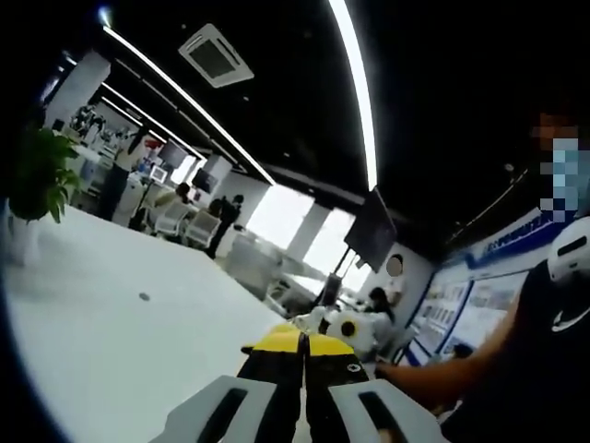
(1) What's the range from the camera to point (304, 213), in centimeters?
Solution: 563.8 cm or so.
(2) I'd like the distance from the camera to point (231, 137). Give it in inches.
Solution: The depth is 149.0 in.
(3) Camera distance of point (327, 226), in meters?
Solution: 5.376 m from the camera.
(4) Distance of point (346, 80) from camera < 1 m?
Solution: no
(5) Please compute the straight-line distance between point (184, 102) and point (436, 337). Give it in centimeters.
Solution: roughly 671.2 cm
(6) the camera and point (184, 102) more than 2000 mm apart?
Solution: yes
